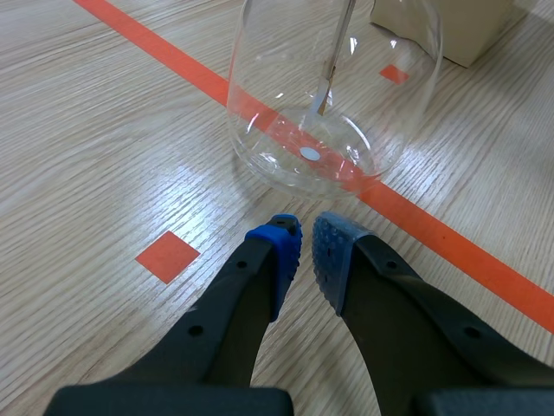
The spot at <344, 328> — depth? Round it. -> 14 centimetres.
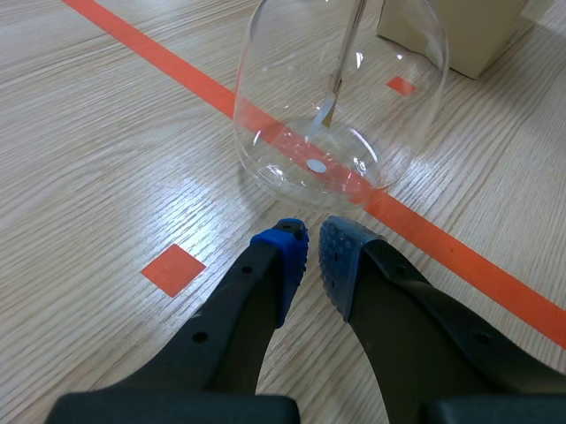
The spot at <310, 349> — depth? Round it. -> 14 centimetres.
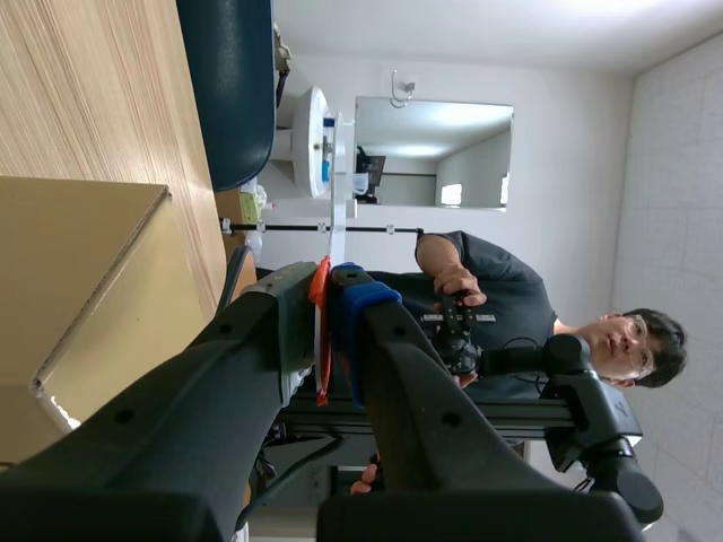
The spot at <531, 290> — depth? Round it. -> 116 centimetres.
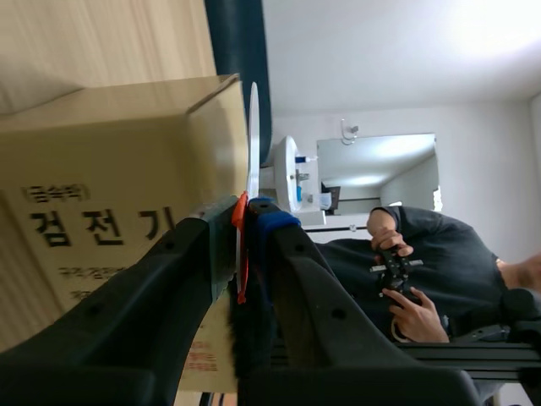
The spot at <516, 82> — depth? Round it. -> 226 centimetres.
